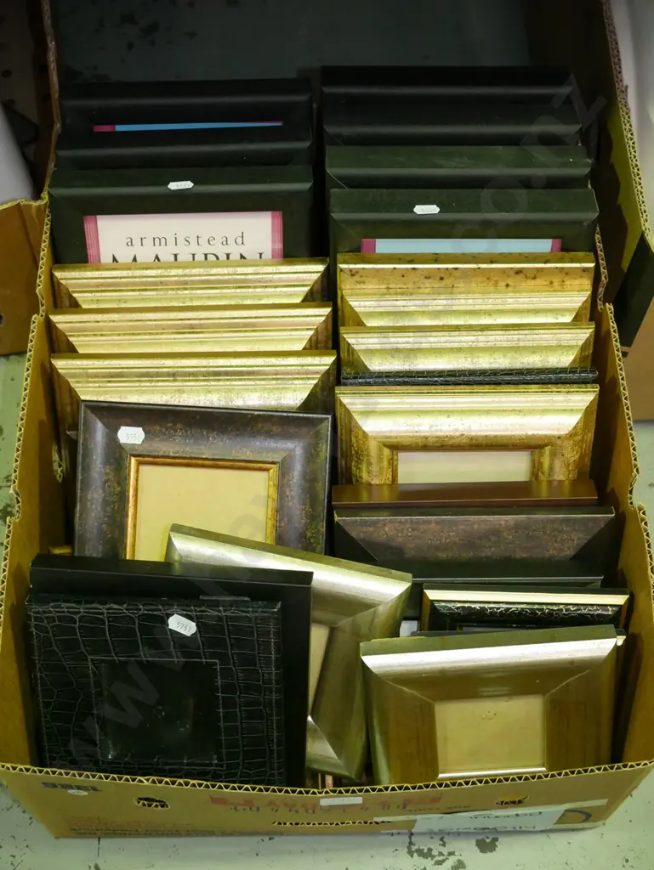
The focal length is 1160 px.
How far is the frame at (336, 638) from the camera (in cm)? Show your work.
Edges: (165, 555), (403, 614)
True size ≈ 16.8 cm
Apparent size = √((403 − 165)² + (614 − 555)²) = 245 px
Depth = focal length × true size / apparent size = 1160 × 16.8 / 245 = 79.5 cm
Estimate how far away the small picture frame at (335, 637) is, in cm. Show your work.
Edges: (166, 547), (408, 600)
True size ≈ 16.9 cm
Apparent size = √((408 − 166)² + (600 − 547)²) = 248 px
Depth = focal length × true size / apparent size = 1160 × 16.9 / 248 = 79.0 cm
